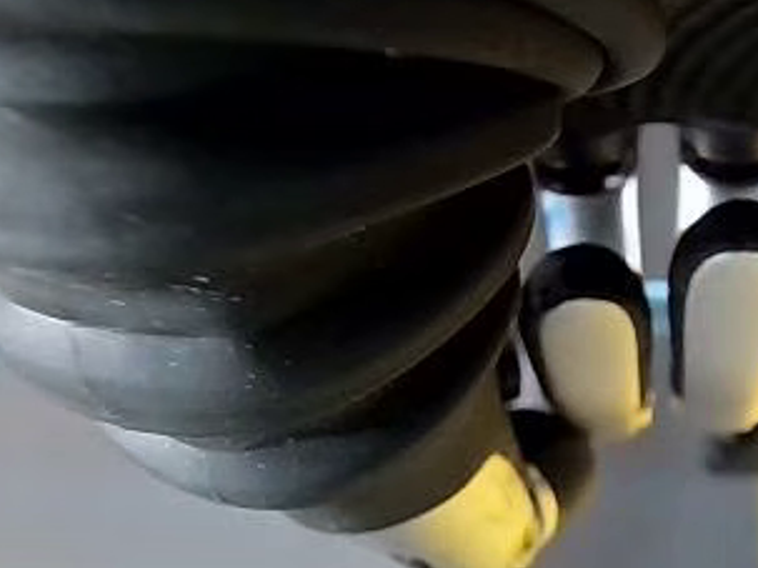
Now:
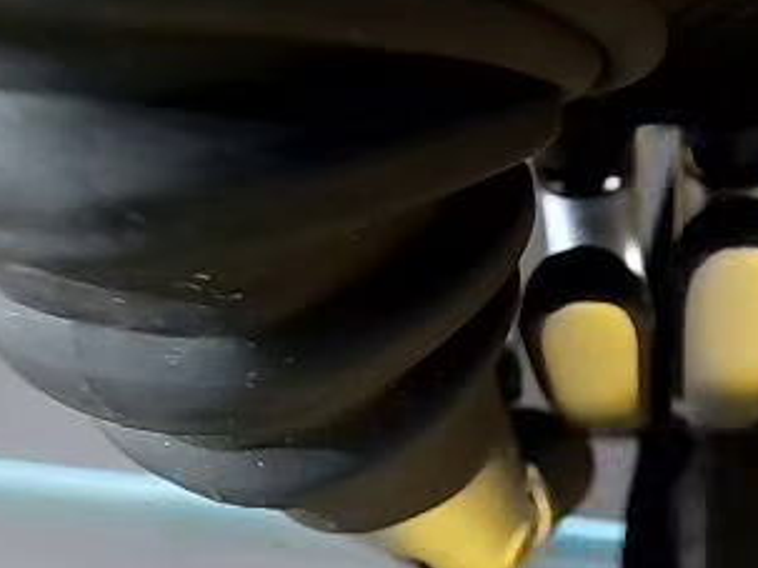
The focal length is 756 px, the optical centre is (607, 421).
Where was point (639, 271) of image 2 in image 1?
on the gripper
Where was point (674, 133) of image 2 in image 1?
on the gripper
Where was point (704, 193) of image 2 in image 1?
on the gripper
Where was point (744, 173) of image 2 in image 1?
on the gripper
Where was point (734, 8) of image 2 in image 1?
on the gripper
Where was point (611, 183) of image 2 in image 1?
on the gripper
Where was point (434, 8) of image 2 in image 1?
on the gripper
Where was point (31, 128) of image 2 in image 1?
on the gripper
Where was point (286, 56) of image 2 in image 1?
on the gripper
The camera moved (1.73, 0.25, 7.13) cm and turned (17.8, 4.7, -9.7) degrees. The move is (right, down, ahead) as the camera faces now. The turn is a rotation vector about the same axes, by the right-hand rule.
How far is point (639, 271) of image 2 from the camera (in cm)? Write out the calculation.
Same point in image 1: it moves with the camera, so can't triangulate
Depth by eye: about 10.7 cm
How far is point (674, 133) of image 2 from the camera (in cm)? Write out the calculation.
Same point in image 1: it moves with the camera, so can't triangulate
Depth by eye: about 9.9 cm
